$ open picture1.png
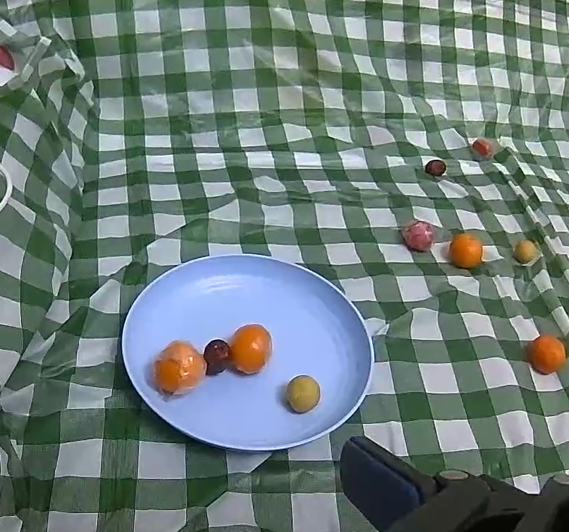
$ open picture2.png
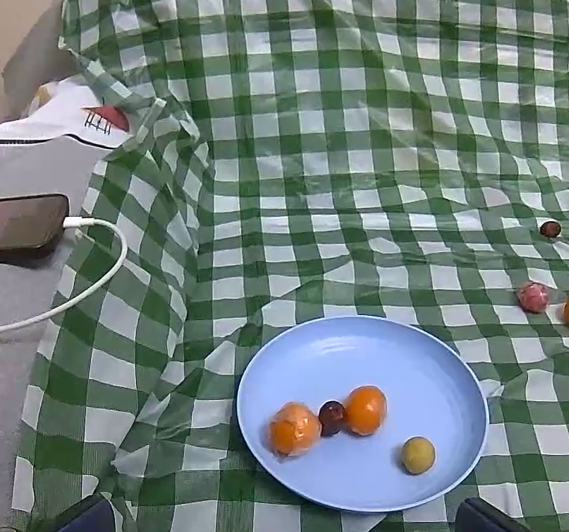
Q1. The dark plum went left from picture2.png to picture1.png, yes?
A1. yes

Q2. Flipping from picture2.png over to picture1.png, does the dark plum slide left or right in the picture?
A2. left

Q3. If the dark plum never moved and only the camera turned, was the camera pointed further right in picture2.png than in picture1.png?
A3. no

